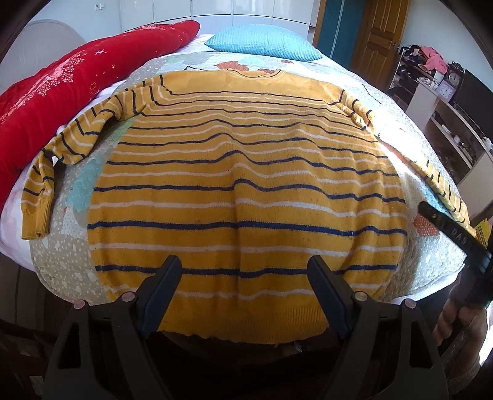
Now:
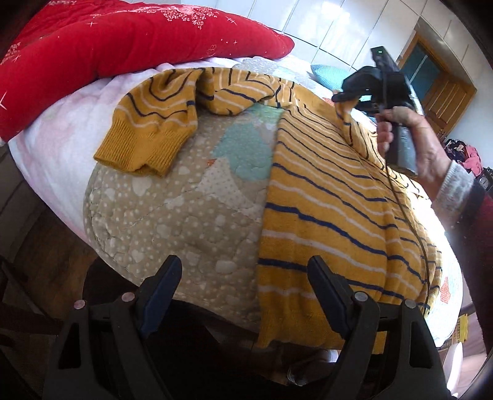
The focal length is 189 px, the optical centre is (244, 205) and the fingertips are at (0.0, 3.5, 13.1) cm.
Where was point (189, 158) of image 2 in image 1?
[57, 214]
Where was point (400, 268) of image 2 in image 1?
[246, 237]
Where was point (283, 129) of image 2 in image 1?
[121, 142]
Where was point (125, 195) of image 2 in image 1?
[44, 251]
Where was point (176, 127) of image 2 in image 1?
[44, 198]
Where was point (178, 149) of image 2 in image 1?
[48, 213]
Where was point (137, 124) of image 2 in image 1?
[36, 203]
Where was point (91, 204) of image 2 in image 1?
[36, 263]
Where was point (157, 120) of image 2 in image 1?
[41, 196]
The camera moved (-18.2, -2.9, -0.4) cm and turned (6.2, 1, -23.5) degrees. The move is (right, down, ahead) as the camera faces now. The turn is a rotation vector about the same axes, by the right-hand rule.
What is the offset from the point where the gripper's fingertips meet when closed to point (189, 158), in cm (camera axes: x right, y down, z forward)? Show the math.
In image 1: (57, 214)
Lens distortion: too large to triangulate
Estimated depth: about 15.6 cm
Right of the camera: about -4.8 cm
Down from the camera: about -4.0 cm
Offset = (right, down, depth) - fingertips = (-4.8, -4.0, 15.6) - (0.0, 3.5, 13.1) = (-4.8, -7.5, 2.5) cm
Between the fingers? no
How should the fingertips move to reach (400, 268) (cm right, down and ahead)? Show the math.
In image 1: (246, 237)
Lens distortion: too large to triangulate
Estimated depth: about 14.8 cm
Right of the camera: about 17.3 cm
Down from the camera: about 7.0 cm
Offset = (right, down, depth) - fingertips = (17.3, 7.0, 14.8) - (0.0, 3.5, 13.1) = (17.3, 3.5, 1.7) cm
Between the fingers? no
